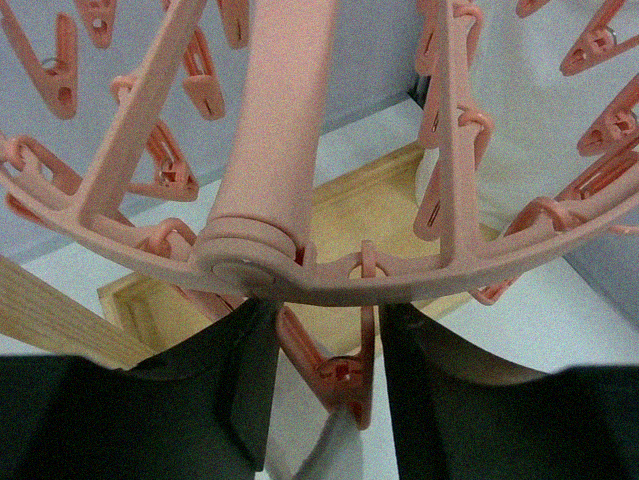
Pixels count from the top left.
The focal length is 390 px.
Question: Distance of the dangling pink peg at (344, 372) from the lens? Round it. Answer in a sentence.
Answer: The depth of the dangling pink peg at (344, 372) is 5 inches.

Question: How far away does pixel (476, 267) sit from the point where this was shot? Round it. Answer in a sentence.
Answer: The depth of pixel (476, 267) is 4 inches.

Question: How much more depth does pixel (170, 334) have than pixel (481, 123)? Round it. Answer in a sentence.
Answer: Relative to pixel (481, 123), pixel (170, 334) is further back by 15 inches.

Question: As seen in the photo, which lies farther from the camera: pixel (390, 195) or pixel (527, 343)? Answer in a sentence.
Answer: Between pixel (390, 195) and pixel (527, 343), the object deeper in the scene is pixel (390, 195).

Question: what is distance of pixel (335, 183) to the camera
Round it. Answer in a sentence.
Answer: By my estimate, pixel (335, 183) is 22 inches from the camera.

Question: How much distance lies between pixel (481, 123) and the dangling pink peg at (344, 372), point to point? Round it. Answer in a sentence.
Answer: From pixel (481, 123) to the dangling pink peg at (344, 372) it is 4 inches.

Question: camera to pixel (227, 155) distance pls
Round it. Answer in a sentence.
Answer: Pixel (227, 155) sits 25 inches from the camera.

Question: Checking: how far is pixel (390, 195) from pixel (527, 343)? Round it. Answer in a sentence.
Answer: Going straight from pixel (390, 195) to pixel (527, 343) covers 11 inches.

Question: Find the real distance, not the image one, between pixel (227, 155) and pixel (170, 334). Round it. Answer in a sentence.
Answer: In the real scene, pixel (227, 155) and pixel (170, 334) are separated by 12 inches, point to point.

